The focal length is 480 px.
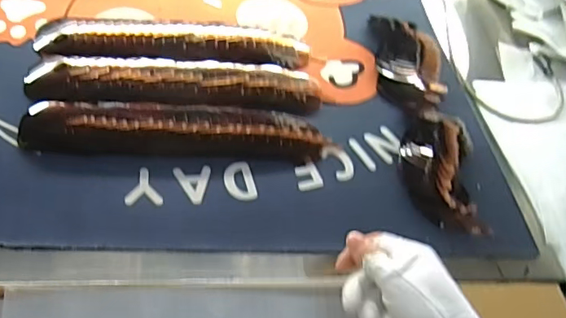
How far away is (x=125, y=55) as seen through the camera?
590 mm

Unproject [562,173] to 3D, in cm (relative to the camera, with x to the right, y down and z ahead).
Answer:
(30.7, 1.8, 63.1)

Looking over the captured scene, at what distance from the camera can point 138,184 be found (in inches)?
19.19

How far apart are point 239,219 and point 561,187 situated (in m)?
0.37

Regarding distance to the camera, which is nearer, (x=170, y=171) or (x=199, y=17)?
(x=170, y=171)

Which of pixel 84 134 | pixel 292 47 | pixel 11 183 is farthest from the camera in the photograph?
pixel 292 47

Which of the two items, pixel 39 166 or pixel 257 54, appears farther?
pixel 257 54

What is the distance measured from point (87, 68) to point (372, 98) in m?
0.35

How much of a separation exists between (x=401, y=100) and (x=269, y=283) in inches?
12.00

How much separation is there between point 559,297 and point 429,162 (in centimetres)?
17.8

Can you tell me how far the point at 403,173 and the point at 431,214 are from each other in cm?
5.3

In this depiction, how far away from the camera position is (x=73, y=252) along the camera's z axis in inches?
16.98

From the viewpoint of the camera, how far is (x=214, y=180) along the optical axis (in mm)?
514

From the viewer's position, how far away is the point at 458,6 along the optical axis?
0.89 meters

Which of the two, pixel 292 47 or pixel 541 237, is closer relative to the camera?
pixel 541 237

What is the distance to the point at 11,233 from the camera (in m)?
0.42

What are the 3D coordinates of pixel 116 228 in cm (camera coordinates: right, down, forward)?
(-16.6, 6.9, 45.7)

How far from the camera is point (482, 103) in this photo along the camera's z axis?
690 mm

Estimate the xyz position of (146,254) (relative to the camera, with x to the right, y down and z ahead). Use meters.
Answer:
(-0.133, 0.093, 0.450)

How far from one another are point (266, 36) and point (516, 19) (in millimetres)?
381

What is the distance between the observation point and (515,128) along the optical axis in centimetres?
66.5

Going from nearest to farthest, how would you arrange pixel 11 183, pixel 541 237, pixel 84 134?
1. pixel 11 183
2. pixel 84 134
3. pixel 541 237

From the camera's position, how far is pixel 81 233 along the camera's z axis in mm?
445
